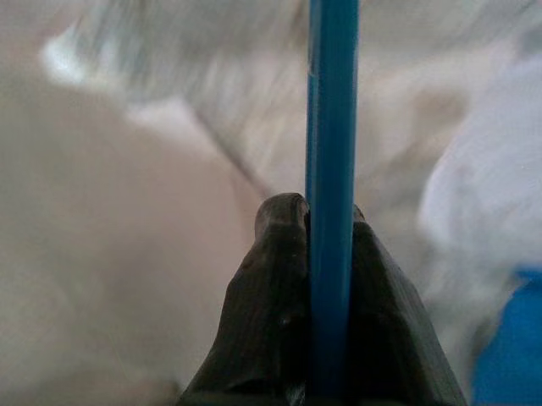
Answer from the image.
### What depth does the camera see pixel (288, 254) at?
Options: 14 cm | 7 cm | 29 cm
7 cm

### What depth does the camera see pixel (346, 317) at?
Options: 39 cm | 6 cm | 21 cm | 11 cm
6 cm

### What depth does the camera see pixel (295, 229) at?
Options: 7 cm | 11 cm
7 cm

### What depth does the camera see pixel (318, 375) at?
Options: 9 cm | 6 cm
6 cm

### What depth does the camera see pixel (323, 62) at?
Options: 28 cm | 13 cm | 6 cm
6 cm

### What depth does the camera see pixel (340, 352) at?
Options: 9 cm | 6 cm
6 cm

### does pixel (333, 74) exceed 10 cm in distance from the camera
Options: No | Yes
No

